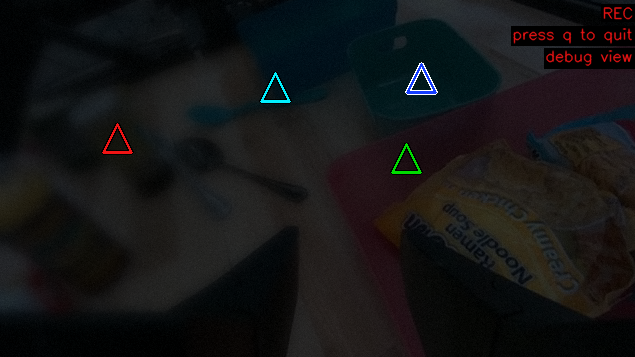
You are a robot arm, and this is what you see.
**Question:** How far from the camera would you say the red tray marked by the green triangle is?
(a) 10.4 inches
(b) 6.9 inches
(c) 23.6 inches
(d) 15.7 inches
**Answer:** a

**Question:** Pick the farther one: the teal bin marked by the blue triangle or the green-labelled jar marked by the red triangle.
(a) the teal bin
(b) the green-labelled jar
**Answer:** a

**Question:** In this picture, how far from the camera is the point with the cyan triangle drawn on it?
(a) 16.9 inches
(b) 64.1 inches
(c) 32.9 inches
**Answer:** a

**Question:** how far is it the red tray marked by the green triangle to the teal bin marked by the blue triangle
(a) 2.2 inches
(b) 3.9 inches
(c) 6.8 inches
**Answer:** c

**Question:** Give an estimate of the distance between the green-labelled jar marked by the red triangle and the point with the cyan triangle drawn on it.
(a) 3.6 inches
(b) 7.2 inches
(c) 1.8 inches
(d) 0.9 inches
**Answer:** b

